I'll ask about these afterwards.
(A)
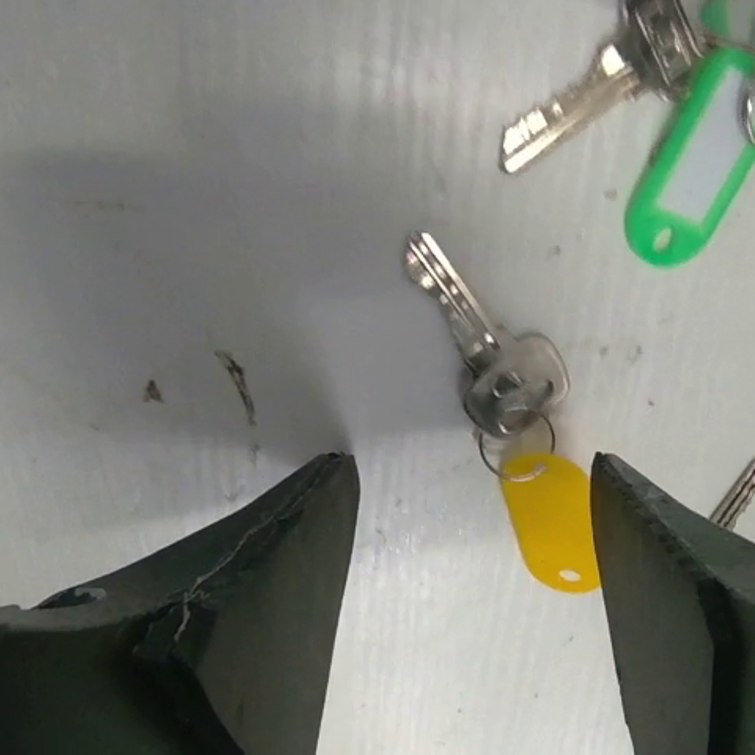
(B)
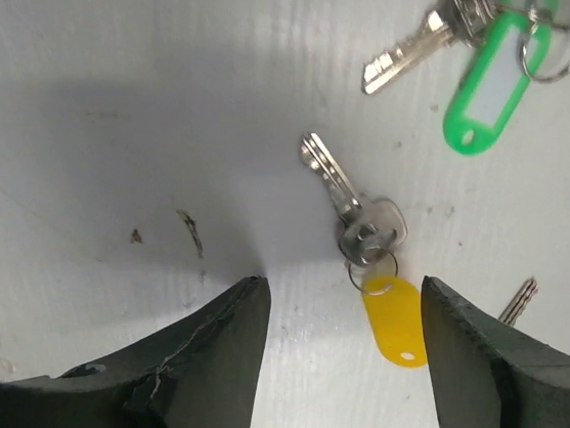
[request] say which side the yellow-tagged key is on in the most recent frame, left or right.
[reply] Right.
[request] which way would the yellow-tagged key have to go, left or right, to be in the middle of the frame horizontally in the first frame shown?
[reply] Left.
